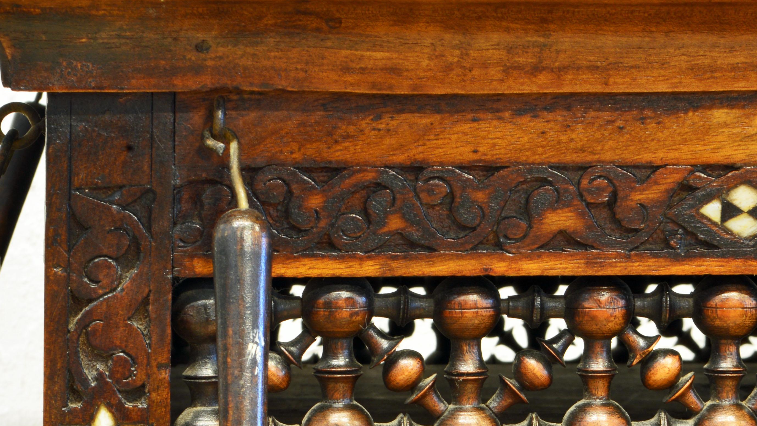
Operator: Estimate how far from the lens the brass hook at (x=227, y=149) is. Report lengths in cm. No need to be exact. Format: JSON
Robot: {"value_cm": 61}
